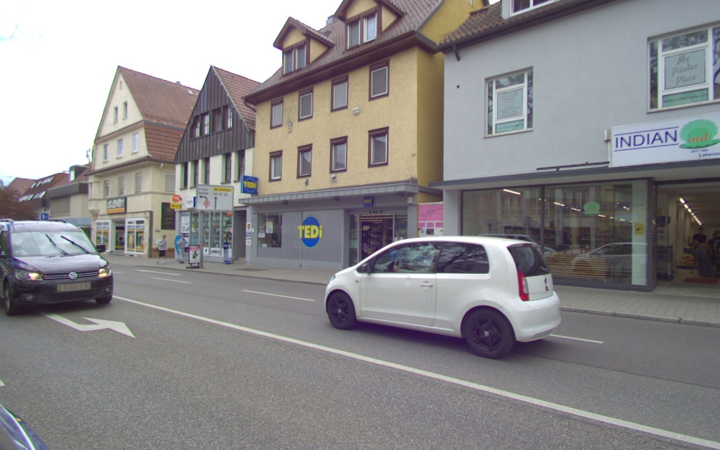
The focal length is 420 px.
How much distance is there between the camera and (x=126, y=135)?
34.0 m

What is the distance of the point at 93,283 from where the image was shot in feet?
30.0

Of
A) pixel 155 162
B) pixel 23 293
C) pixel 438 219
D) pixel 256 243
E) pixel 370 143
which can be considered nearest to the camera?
pixel 23 293

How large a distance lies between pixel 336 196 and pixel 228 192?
20.6 feet

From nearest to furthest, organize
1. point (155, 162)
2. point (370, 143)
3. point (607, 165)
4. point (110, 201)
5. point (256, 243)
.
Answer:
point (607, 165)
point (370, 143)
point (256, 243)
point (155, 162)
point (110, 201)

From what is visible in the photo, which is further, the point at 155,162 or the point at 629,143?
the point at 155,162

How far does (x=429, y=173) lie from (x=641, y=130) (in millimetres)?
7356

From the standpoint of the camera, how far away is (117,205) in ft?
113

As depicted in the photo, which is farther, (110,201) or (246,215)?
(110,201)

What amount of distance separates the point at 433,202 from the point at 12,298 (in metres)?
11.9

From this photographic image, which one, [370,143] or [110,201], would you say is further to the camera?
[110,201]

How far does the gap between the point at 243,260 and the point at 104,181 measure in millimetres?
21749

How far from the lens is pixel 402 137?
1618 centimetres

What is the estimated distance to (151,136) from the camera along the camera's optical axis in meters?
31.4

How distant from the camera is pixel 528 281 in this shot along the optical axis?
470cm

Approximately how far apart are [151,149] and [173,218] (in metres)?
5.17

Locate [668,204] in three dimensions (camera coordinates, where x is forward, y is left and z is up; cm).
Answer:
(1545, -1132, 73)

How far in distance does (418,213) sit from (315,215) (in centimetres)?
553

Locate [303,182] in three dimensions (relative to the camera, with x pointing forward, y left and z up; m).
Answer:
(19.87, 2.69, 1.97)

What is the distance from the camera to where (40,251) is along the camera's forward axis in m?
10.0

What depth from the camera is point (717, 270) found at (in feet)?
51.5

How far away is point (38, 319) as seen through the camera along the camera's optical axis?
7.44 meters

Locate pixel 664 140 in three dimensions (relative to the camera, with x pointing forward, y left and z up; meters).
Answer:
(10.00, -7.22, 1.94)
